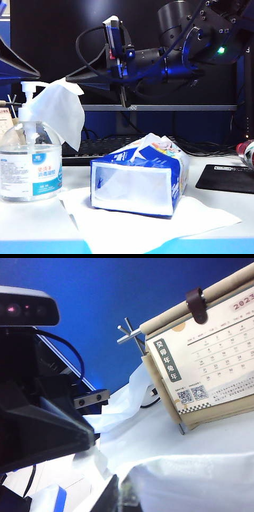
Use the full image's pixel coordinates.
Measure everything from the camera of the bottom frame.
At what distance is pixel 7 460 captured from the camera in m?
0.17

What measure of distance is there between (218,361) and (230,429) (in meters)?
0.09

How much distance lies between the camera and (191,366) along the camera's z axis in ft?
0.98

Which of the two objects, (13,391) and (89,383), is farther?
(89,383)

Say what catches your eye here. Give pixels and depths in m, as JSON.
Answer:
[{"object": "desk calendar", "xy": [229, 358], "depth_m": 0.273}]

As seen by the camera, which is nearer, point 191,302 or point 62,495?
point 191,302

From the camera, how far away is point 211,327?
0.889ft

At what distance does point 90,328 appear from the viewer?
501 mm

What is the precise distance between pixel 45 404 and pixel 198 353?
193 mm

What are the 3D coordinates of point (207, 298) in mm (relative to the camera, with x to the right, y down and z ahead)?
(90, -96, 264)

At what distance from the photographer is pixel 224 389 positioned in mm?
290

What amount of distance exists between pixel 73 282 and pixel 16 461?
38.0 centimetres

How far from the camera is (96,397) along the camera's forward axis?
9.44 inches

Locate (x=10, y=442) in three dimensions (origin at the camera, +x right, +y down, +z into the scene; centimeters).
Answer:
(-8.1, 4.1, 17.6)

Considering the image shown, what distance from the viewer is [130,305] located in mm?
473

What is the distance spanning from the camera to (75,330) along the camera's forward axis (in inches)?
19.82

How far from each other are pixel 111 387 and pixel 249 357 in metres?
0.36

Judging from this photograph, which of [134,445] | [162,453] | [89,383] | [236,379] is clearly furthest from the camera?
[89,383]
